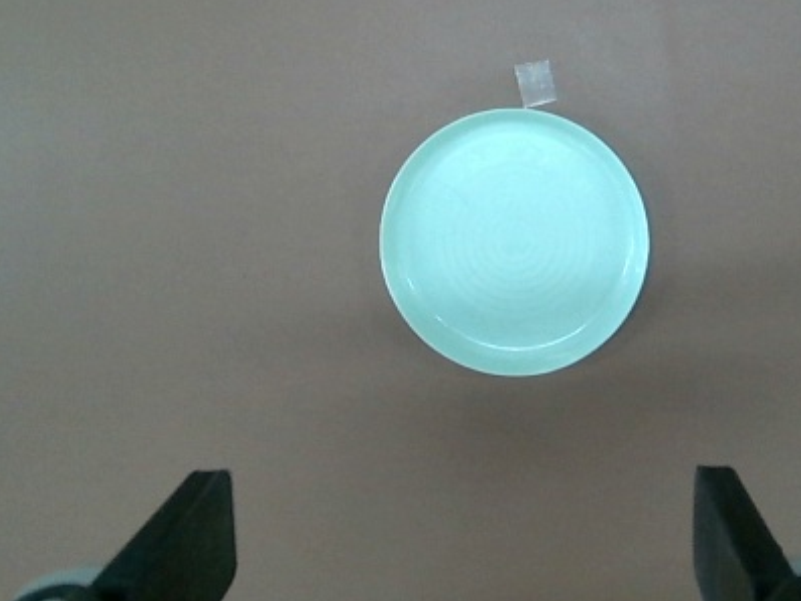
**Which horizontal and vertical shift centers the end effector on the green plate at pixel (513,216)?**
Right by 1.0 centimeters, then up by 1.0 centimeters.

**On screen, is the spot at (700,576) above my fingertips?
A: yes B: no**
B

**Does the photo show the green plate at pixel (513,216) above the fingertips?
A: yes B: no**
A

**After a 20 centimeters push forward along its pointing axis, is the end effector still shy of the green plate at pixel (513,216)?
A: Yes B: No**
A

